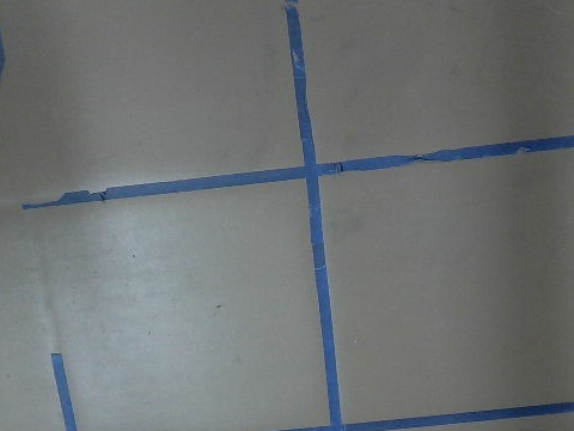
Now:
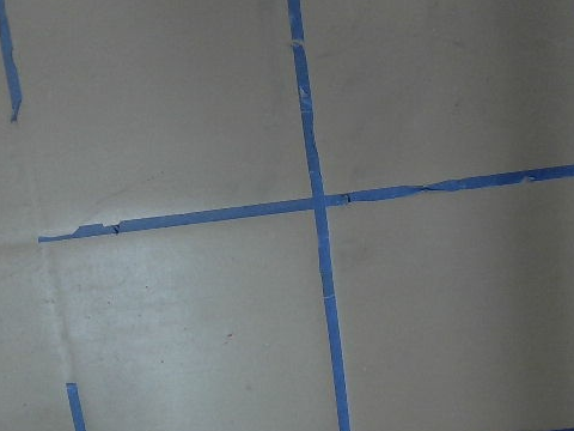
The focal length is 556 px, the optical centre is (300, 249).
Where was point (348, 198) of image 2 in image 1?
[341, 167]
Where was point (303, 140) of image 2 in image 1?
[295, 107]
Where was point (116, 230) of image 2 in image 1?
[102, 197]
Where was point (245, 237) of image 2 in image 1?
[235, 206]
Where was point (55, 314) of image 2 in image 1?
[40, 283]
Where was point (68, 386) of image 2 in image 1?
[53, 356]
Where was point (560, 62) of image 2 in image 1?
[559, 30]
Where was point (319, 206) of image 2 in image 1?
[311, 175]
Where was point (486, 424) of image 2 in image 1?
[476, 398]
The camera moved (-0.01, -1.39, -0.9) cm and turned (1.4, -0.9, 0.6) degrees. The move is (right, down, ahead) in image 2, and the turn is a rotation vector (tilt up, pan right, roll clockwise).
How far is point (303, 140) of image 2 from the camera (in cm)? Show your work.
Match in image 1: (295, 107)
Lens distortion: small
Without the rotation = (295, 107) rotated by (-1.4, 0.9, -0.6) degrees = (302, 121)
Parallax in y = 121 - 140 = -19 px
Pixels from centre = 121 - 249 = -128 px
Depth = (focal length * move down - pixels from centre * move ahead) / parallax = (556 * (-1.39) - (-128) * (-0.9)) / (-19) = (-772.84 - 115.2) / (-19) = -888.04 / (-19) = 46.7 cm
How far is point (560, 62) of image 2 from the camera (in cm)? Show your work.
Match in image 1: (559, 30)
Lens distortion: small
Without the rotation = (559, 30) rotated by (-1.4, 0.9, -0.6) degrees = (565, 41)
Parallax in y = 41 - 62 = -21 px
Pixels from centre = 41 - 249 = -208 px
Depth = (focal length * move down - pixels from centre * move ahead) / parallax = (556 * (-1.39) - (-208) * (-0.9)) / (-21) = (-772.84 - 187.2) / (-21) = -960.04 / (-21) = 45.7 cm
